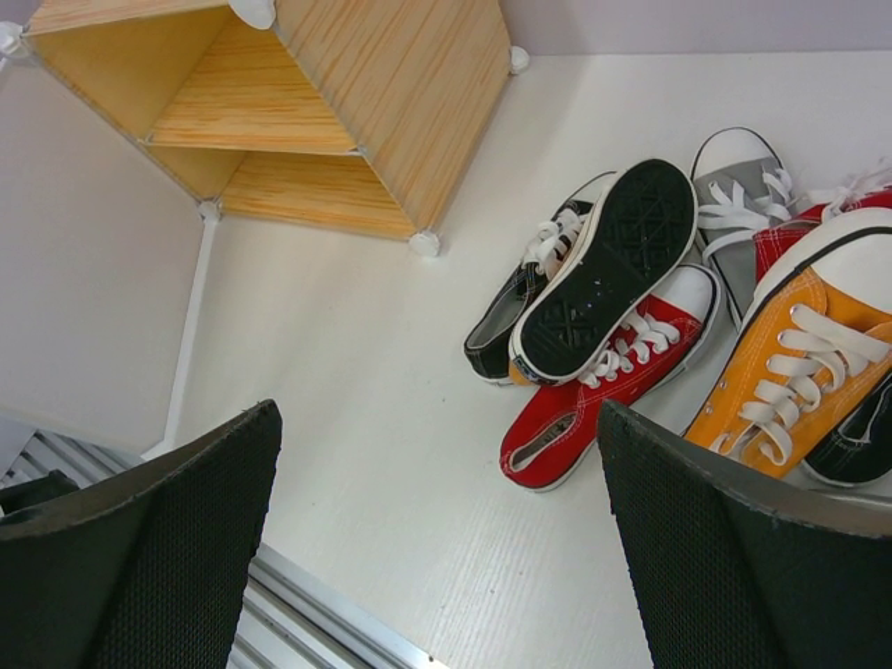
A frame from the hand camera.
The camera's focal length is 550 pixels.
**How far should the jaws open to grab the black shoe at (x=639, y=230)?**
Approximately 68 mm.

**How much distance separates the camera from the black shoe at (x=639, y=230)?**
Approximately 464 mm.

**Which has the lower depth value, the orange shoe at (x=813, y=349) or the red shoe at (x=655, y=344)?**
The orange shoe.

